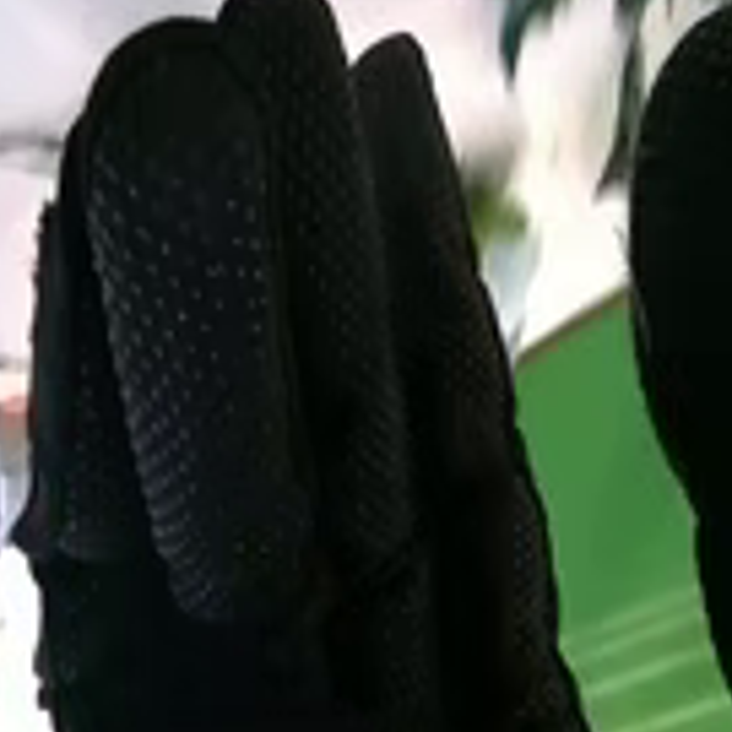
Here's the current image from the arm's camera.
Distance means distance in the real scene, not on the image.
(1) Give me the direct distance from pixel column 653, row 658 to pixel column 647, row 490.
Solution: 0.19 meters.
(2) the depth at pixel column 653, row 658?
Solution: 1.25 meters.
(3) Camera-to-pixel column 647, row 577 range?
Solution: 1.27 meters.
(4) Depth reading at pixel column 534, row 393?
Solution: 1.38 meters.
